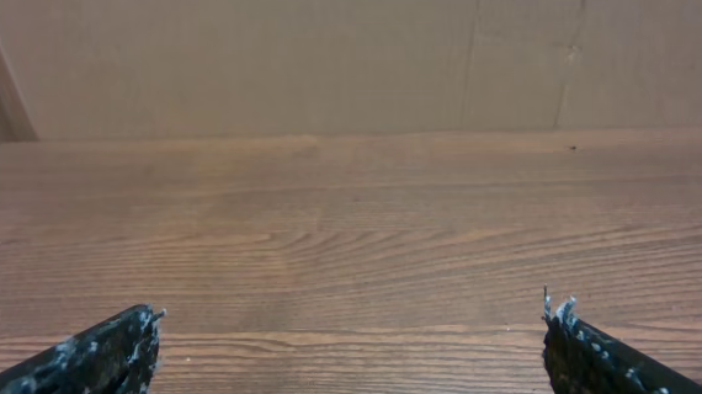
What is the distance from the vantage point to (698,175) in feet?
1.564

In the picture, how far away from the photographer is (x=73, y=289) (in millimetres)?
347

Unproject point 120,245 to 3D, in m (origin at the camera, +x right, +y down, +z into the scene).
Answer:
(-0.229, 0.048, 0.399)

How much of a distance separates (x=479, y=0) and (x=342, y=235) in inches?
14.66

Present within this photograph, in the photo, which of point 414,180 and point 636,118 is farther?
point 636,118

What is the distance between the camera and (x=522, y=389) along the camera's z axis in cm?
25.6

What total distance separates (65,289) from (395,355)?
0.941ft

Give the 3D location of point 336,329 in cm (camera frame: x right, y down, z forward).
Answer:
(-1.0, 9.9, 30.2)

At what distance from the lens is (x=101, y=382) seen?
0.255 feet

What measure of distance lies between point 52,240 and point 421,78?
491 mm

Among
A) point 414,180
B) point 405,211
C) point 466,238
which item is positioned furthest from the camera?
point 414,180

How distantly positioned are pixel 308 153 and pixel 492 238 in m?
0.282

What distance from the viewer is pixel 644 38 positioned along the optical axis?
0.547 meters

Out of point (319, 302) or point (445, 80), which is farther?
point (445, 80)

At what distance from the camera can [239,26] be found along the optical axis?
0.544 meters

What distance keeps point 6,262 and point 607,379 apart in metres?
0.484

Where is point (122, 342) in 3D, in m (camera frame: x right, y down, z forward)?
(-0.047, 0.030, 0.083)

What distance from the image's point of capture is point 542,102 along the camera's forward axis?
59.5 cm

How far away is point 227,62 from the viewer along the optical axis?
1.864ft

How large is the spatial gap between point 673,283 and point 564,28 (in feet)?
1.226

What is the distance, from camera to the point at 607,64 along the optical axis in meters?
0.566

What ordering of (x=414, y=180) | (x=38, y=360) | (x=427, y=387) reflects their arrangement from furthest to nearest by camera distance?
(x=414, y=180) > (x=427, y=387) > (x=38, y=360)

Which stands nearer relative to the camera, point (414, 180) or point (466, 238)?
point (466, 238)
